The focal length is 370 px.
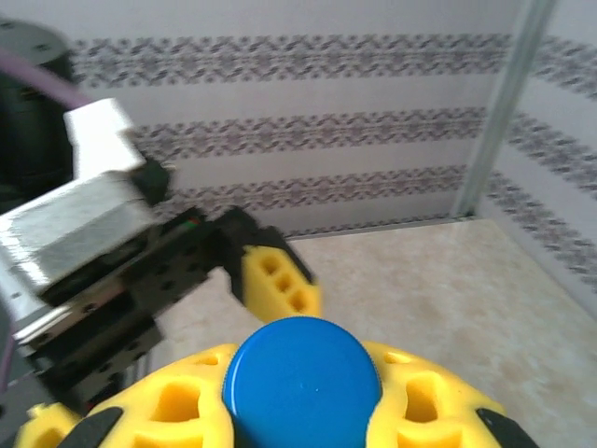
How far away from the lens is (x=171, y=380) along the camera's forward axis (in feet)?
0.235

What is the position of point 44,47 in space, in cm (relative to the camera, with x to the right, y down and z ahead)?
(-11.7, -8.3, 16.6)

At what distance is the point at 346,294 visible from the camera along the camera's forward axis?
25.41 inches

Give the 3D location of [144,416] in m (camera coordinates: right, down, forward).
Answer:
(-0.026, 0.032, 0.062)

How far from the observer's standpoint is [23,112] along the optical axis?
0.515 feet

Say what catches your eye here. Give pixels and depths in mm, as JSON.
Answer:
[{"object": "blue cap", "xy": [304, 386], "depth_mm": 67}]

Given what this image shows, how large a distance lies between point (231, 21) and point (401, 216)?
0.556 m

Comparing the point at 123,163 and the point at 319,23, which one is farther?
the point at 319,23

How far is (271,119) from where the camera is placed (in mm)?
661

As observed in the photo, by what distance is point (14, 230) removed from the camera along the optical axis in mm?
105

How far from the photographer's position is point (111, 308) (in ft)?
0.586

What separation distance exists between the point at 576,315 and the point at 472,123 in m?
0.408

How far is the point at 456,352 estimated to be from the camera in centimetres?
55.7

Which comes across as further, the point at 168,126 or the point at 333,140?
the point at 333,140

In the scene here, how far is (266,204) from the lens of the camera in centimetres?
77.4

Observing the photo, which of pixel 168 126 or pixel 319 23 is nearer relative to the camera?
pixel 319 23

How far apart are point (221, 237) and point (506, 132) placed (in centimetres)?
76.3

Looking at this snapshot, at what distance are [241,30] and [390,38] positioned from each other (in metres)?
0.252
